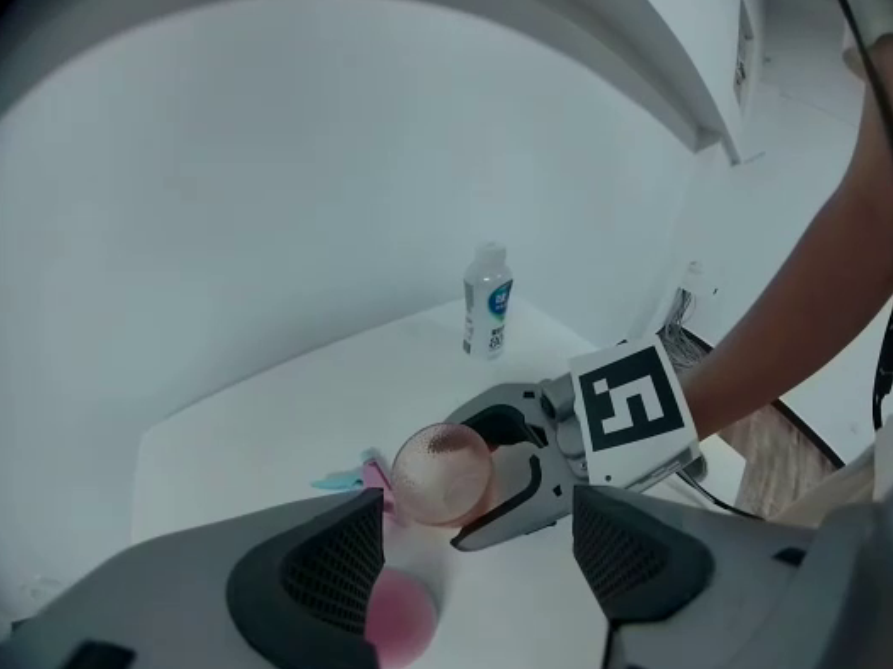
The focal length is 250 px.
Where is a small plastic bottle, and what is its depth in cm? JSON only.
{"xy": [483, 297], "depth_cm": 34.0}
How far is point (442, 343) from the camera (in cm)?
44.4
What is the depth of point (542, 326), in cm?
51.3
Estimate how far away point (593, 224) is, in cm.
73.7
